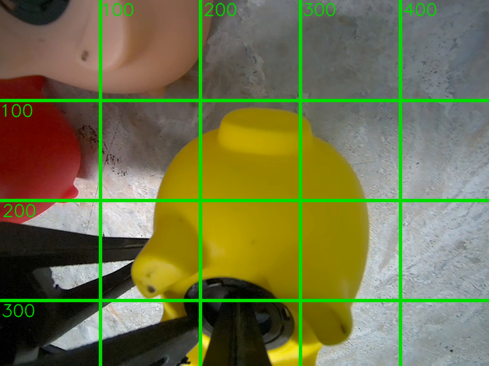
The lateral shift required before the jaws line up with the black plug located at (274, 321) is 1.6 cm to the right.
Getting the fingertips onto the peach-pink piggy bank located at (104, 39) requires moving 4.3 cm to the left, 9.5 cm up and 2.1 cm forward.
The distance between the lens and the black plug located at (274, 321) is 8.5 cm.
